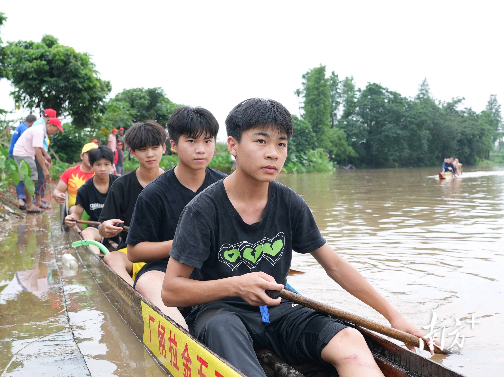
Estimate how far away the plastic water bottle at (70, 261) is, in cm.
518.0
